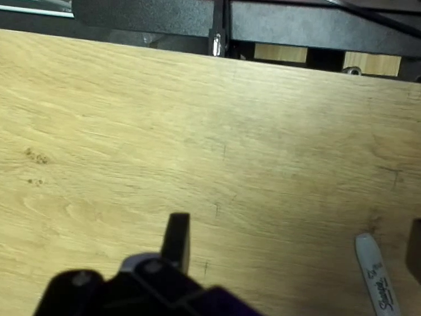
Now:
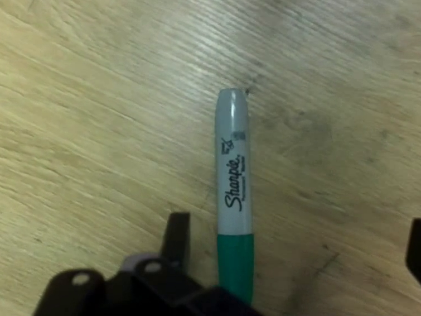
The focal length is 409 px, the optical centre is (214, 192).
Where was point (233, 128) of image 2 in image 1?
[373, 260]
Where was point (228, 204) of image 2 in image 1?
[382, 307]
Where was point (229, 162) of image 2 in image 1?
[376, 283]
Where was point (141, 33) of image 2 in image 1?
[290, 213]
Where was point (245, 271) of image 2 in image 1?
out of view
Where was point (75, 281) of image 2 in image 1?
on the gripper
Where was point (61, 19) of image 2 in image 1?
[236, 219]
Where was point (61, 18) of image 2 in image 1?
[237, 218]
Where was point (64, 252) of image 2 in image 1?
out of view
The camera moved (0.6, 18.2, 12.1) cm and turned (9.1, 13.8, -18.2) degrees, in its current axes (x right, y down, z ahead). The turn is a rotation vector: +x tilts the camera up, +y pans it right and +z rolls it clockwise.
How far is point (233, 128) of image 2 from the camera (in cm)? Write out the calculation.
Match in image 1: (373, 260)
Lens distortion: small
Without the rotation = (373, 260) rotated by (-9.1, -13.8, 18.2) degrees = (235, 354)
Disparity in y = 354 - 128 = 226 px
Pixels from centre = 354 - 192 = 162 px
Depth = (focal length * move down - pixels from centre * move ahead) / disparity = (409 * 18.2 - 162 * 12.1) / 226 = (7443.8 - 1960.2) / 226 = 5483.6 / 226 = 24.3 cm
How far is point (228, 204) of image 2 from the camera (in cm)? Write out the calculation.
Match in image 1: (382, 307)
Lens distortion: small
Without the rotation = (382, 307) rotated by (-9.1, -13.8, 18.2) degrees = (230, 404)
Disparity in y = 404 - 204 = 200 px
Pixels from centre = 404 - 192 = 212 px
Depth = (focal length * move down - pixels from centre * move ahead) / disparity = (409 * 18.2 - 212 * 12.1) / 200 = (7443.8 - 2565.2) / 200 = 4878.6 / 200 = 24.4 cm
